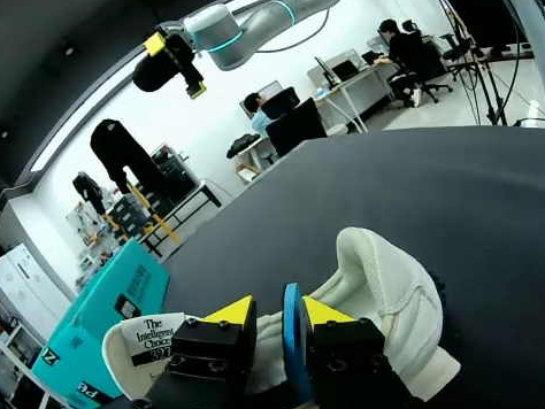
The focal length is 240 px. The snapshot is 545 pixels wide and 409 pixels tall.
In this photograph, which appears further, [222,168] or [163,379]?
[222,168]

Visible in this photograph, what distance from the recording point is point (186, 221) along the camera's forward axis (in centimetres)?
312.5

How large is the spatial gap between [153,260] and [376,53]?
383.3cm

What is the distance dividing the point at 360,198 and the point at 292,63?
3365 mm

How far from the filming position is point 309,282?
284mm

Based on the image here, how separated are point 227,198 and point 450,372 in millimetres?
3180

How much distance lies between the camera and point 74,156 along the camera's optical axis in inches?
98.96

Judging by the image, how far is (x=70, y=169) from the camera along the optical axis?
252.7 centimetres

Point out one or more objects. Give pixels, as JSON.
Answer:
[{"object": "blue insole", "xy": [290, 338]}]

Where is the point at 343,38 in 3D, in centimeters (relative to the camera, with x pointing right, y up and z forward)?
(111.6, 267.6, 312.1)

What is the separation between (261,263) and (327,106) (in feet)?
10.550

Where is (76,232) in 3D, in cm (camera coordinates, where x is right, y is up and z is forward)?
(-285.8, -40.3, 267.0)

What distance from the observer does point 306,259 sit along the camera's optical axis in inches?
12.88

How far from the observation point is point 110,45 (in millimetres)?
2082

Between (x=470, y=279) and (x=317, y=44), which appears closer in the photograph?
(x=470, y=279)

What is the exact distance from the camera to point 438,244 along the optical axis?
19.7 cm

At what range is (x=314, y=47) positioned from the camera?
10.067 ft

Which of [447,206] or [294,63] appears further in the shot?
[294,63]
